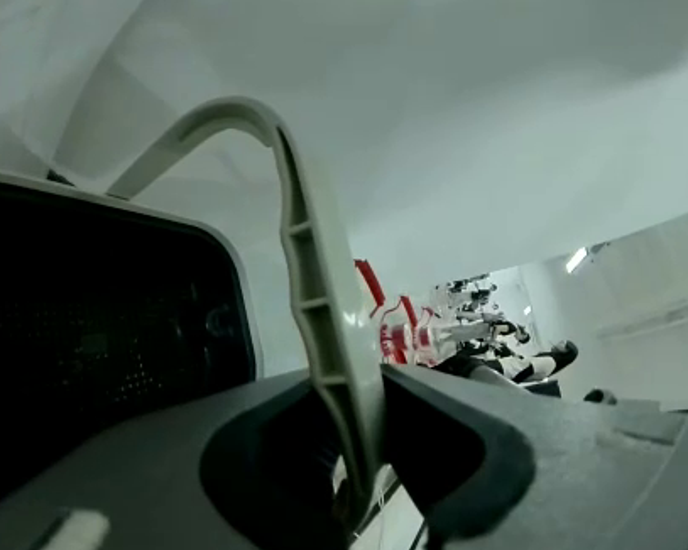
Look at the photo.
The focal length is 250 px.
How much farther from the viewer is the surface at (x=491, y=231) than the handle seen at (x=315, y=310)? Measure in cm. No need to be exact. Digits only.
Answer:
45
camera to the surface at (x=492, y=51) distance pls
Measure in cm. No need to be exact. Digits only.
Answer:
18
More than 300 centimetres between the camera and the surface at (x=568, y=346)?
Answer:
no
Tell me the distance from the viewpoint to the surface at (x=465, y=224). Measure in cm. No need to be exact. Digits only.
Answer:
51
